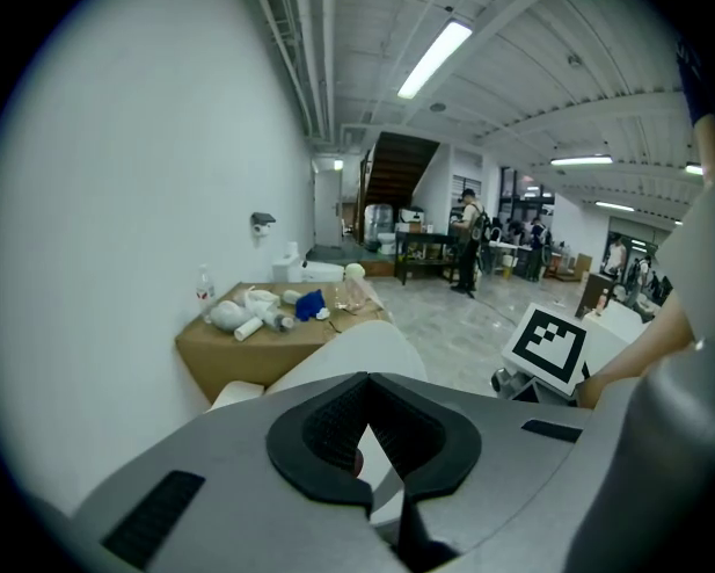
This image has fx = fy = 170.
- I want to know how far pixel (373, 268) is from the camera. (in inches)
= 125.7
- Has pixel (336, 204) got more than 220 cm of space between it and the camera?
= Yes.
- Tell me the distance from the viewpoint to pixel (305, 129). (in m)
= 2.287
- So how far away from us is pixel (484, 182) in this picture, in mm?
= 3040
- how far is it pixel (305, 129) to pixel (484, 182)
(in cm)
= 377.8
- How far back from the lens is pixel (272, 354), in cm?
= 49.8
